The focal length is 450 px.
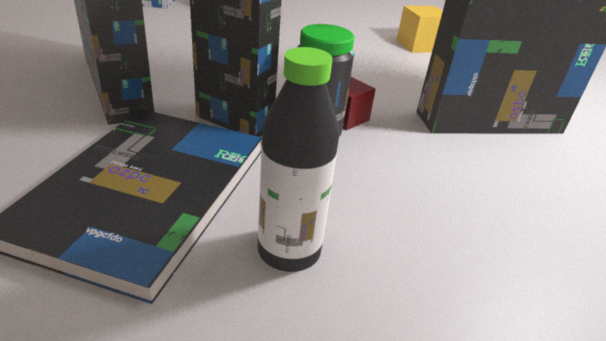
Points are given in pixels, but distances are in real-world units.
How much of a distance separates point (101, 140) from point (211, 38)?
0.503ft

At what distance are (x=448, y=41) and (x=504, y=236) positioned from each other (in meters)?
0.230

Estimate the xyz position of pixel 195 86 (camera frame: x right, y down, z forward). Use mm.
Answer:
(-123, -96, 520)

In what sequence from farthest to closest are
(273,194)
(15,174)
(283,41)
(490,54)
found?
(283,41)
(490,54)
(15,174)
(273,194)

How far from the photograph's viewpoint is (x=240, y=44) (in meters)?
0.460

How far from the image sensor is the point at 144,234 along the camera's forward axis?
0.353 m

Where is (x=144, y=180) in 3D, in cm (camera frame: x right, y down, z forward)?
(-14.2, 0.9, 40.8)

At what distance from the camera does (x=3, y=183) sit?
1.360 ft

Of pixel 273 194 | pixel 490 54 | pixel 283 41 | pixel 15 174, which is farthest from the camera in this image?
pixel 283 41

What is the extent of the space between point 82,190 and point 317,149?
0.730 ft

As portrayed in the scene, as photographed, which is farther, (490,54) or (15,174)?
(490,54)

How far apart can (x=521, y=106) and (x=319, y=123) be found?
0.373 meters

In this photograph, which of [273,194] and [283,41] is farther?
[283,41]

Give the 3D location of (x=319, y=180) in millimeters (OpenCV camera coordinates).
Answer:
(12, 7, 312)

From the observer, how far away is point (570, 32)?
506mm

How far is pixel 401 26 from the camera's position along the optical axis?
0.814m

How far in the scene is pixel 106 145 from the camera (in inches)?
17.59

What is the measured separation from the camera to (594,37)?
51.4 centimetres

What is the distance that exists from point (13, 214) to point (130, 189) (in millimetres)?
89

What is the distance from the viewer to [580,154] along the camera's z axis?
551mm

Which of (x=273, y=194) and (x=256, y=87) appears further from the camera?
(x=256, y=87)

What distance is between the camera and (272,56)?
0.480 m

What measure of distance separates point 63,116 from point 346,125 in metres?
0.327
